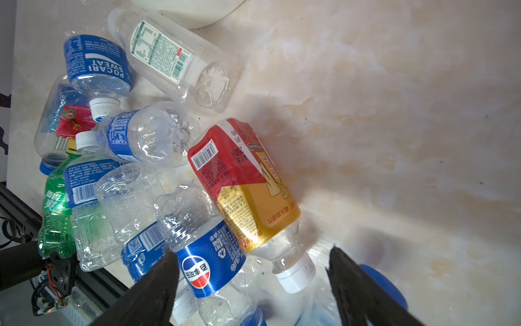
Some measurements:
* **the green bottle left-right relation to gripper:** Left.
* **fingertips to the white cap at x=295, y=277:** 3.3cm right, then 4.7cm down, then 1.9cm forward.
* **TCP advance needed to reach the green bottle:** 12.1cm.
